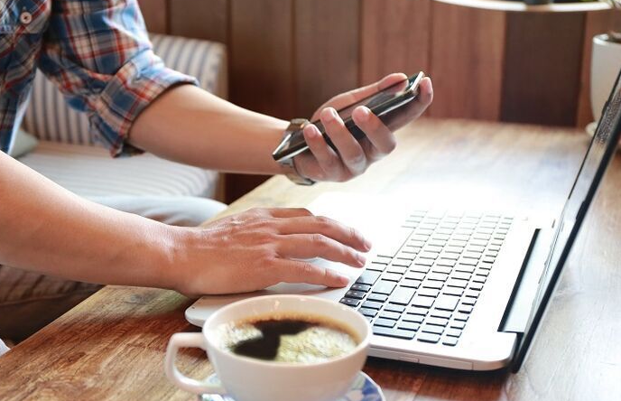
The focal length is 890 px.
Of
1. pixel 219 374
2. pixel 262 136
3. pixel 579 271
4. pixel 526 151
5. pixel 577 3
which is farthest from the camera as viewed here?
pixel 577 3

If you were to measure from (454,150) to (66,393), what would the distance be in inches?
38.6

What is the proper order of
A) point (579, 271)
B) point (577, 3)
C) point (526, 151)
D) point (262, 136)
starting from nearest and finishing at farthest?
point (579, 271) → point (262, 136) → point (526, 151) → point (577, 3)

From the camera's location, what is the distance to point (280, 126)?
1252 mm

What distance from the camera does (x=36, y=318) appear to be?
3.90 ft

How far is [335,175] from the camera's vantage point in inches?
44.3

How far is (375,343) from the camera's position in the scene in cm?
75

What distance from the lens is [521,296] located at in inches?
33.6

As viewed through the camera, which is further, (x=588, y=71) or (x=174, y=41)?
(x=174, y=41)

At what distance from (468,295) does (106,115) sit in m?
0.68

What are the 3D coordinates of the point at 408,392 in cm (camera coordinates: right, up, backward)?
(8, -15, -71)

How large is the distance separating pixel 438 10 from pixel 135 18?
70 centimetres

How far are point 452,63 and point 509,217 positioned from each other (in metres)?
0.81

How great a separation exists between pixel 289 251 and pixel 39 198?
246mm

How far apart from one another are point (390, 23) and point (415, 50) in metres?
0.08

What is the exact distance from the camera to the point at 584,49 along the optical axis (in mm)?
1746

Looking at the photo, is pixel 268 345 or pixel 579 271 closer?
pixel 268 345

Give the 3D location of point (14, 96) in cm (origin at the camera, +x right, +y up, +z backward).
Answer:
(-44, 16, -133)

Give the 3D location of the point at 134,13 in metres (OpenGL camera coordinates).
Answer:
(-0.27, 0.29, -1.39)

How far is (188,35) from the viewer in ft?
7.02

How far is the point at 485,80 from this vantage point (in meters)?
1.82

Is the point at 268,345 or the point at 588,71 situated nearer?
the point at 268,345

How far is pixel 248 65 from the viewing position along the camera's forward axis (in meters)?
2.10
